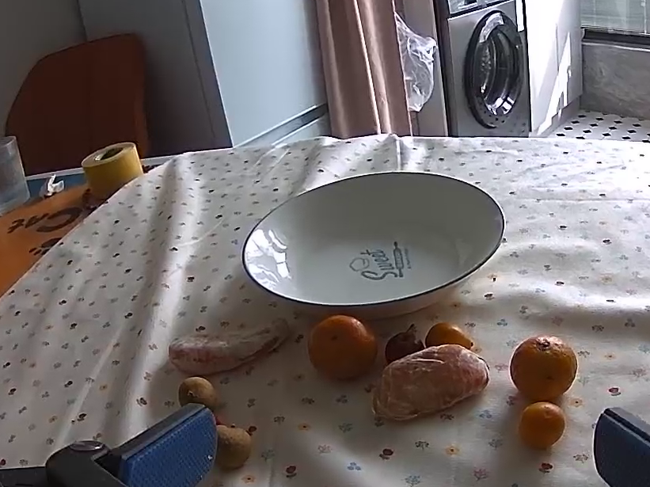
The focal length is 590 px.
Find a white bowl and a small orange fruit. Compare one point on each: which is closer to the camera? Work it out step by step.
White bowl: at (383, 244), depth ≈ 50.2 cm
Small orange fruit: at (339, 344), depth ≈ 35.9 cm
Comparison: 35.9 < 50.2
Answer: small orange fruit
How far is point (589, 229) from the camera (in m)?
0.491
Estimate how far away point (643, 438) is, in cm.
10.7
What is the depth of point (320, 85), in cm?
141.6
